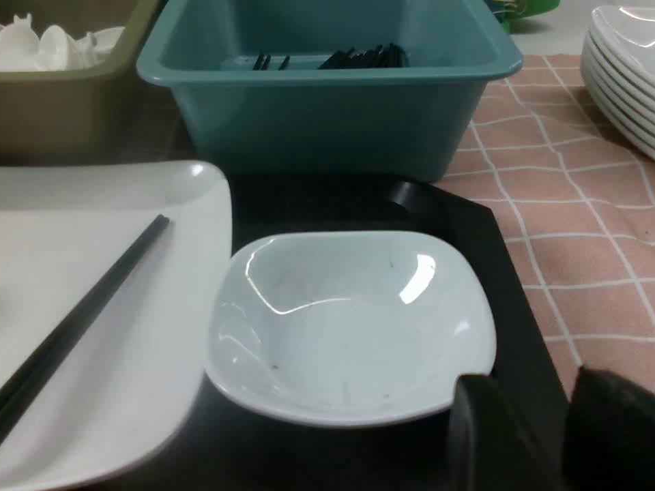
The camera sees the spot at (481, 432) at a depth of 9.0 centimetres.
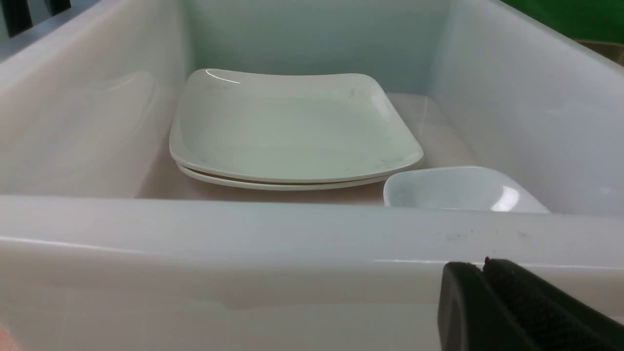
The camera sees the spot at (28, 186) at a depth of 23.4 centimetres.
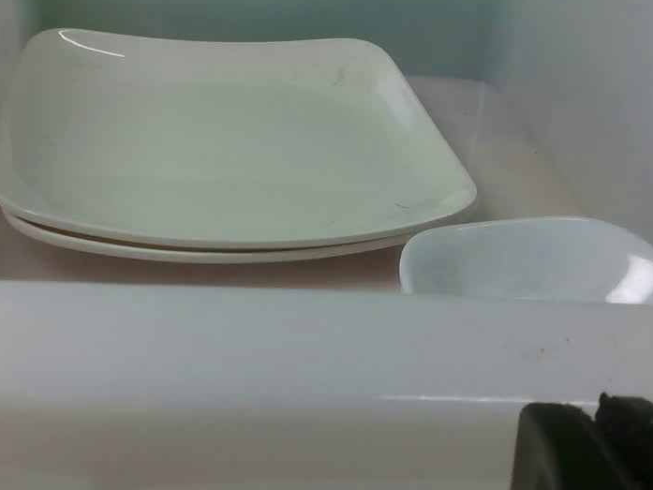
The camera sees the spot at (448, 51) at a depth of 61.7 centimetres.
